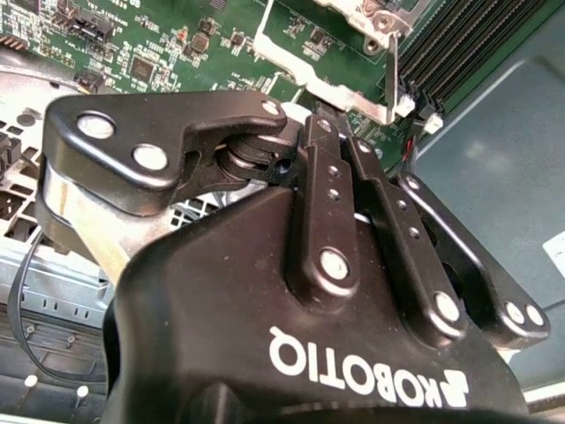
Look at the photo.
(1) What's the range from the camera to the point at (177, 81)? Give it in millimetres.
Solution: 197 millimetres.
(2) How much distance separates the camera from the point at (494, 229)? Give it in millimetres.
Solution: 151 millimetres.
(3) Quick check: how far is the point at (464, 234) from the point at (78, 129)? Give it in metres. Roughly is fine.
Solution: 0.10 metres.
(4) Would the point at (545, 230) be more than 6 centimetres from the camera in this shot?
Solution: Yes.
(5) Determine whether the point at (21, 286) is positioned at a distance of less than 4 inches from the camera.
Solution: No.
